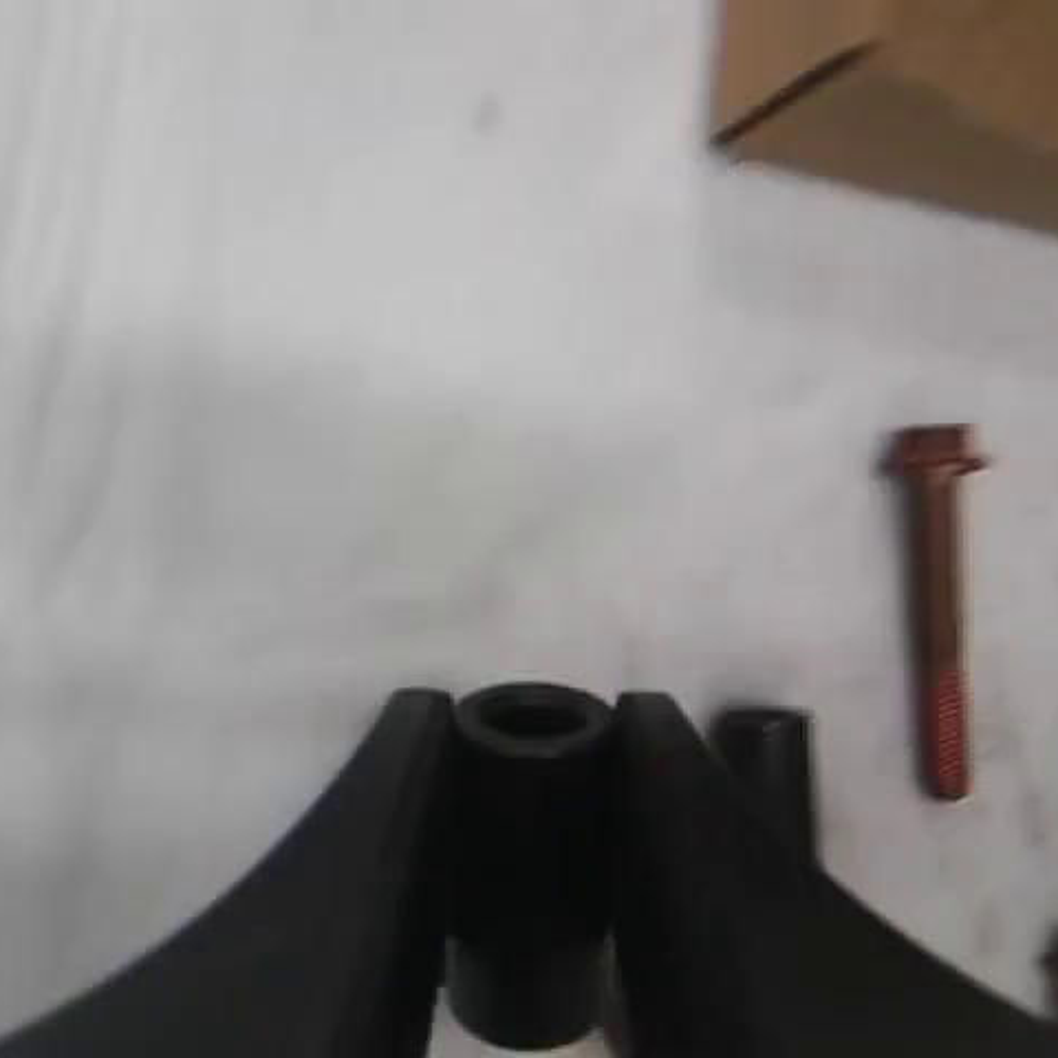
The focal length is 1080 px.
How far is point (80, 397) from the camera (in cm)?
16.4
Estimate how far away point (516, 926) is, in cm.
10.8
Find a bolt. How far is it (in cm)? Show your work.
Position in the image: (929, 457)
Edge pixels: (938, 426), (938, 799)
Apparent span = 799 - 426 = 373 px
Actual span: about 7.5 cm
Distance from the camera = focal length * actual span / apparent span = 1080 * 7.5 / 373 = 21.7 cm
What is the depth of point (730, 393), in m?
0.21
